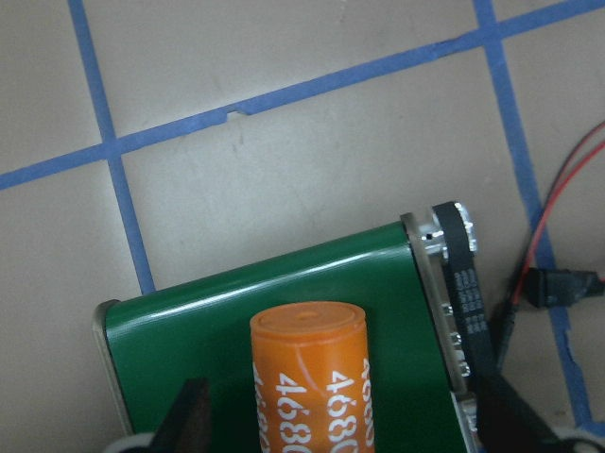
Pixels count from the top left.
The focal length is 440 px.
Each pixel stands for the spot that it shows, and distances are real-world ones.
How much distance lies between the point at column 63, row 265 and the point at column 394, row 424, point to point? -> about 230 mm
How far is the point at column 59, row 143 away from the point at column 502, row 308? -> about 297 mm
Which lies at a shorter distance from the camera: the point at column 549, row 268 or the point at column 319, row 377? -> the point at column 319, row 377
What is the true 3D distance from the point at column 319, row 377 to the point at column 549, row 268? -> about 167 mm
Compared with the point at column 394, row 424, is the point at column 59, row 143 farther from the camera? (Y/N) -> Y
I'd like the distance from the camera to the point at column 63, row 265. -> about 291 mm
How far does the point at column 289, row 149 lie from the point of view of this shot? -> about 267 mm
